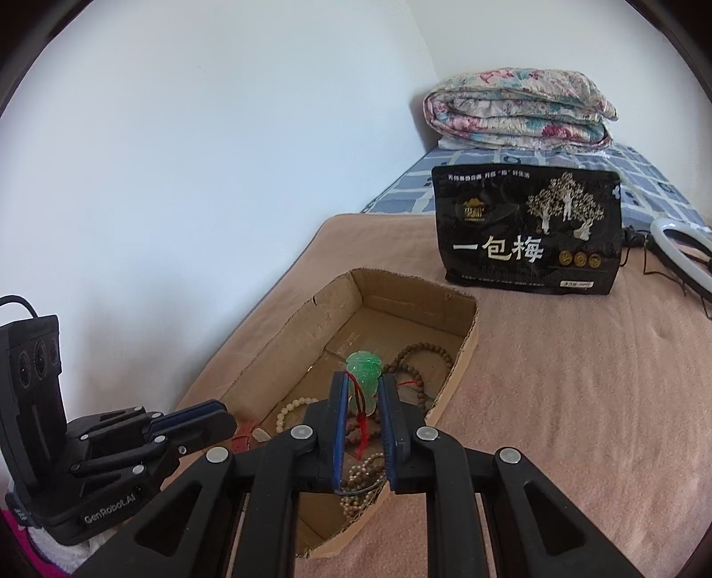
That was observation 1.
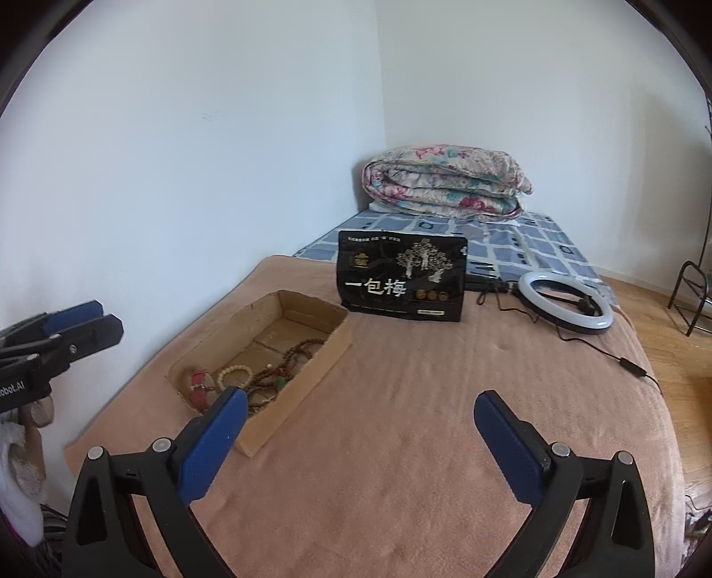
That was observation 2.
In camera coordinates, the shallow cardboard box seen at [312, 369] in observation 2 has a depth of 13.6 inches.
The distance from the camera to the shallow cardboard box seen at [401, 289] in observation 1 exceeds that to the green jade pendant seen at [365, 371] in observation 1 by 6.8 inches.
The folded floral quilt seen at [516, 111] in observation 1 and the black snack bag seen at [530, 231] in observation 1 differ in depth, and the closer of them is the black snack bag.
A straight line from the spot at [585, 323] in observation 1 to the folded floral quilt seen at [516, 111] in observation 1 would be 34.0 inches long.
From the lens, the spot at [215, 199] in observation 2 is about 20.8 inches away.
